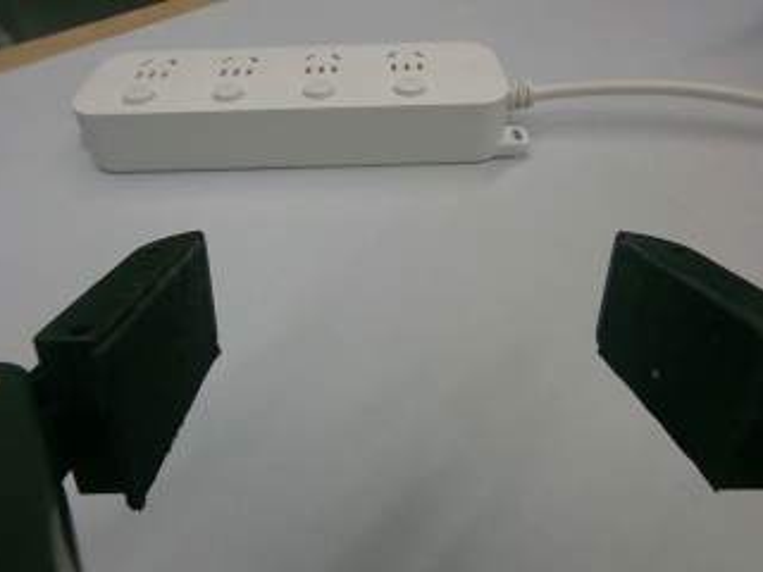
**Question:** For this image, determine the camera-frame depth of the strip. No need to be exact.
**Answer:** about 0.23 m

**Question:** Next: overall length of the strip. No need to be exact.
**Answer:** about 0.20 m

